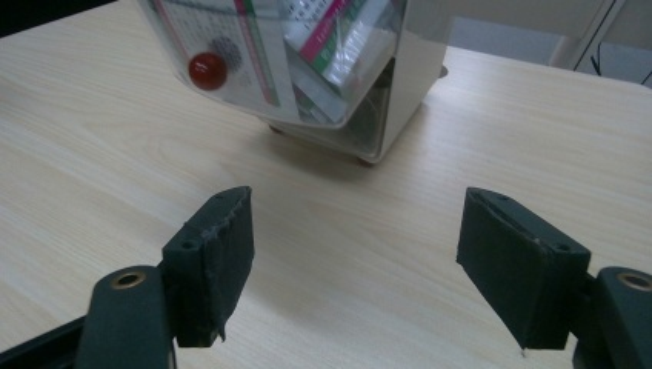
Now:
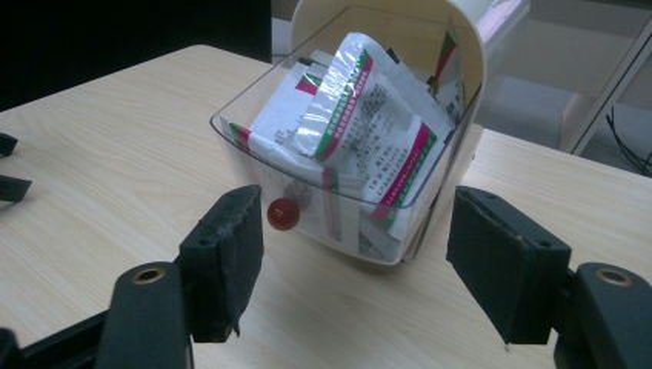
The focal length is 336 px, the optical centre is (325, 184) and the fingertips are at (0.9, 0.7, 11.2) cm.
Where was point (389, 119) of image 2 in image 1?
out of view
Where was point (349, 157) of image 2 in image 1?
out of view
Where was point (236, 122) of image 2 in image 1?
out of view
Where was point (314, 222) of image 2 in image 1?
[245, 82]
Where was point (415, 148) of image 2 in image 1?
out of view
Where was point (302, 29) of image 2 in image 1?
out of view
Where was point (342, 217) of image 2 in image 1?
[270, 63]
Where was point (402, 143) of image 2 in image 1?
out of view
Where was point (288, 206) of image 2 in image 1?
[212, 61]
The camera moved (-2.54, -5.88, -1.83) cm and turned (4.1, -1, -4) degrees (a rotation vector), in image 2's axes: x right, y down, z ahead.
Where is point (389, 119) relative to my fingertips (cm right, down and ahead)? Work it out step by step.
Match in image 1: out of view, so can't triangulate
Depth by eye ≈ 16.0 cm
Right of the camera = (x - centre x) × depth / focal length = (389 - 325) × 16.0 / 336 = 3.0 cm
Down from the camera = (y - centre y) × depth / focal length = (119 - 184) × 16.0 / 336 = -3.1 cm
Offset = (right, down, depth) - fingertips = (3.0, -3.1, 16.0) - (0.9, 0.7, 11.2) = (2.1, -3.8, 4.8) cm
Would closing now pinch that exact spot? no
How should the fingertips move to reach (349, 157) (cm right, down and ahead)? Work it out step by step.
Match in image 1: out of view, so can't triangulate
Depth by eye ≈ 14.4 cm
Right of the camera = (x - centre x) × depth / focal length = (349 - 325) × 14.4 / 336 = 1.0 cm
Down from the camera = (y - centre y) × depth / focal length = (157 - 184) × 14.4 / 336 = -1.2 cm
Offset = (right, down, depth) - fingertips = (1.0, -1.2, 14.4) - (0.9, 0.7, 11.2) = (0.1, -1.9, 3.2) cm
Would closing now pinch that exact spot? no
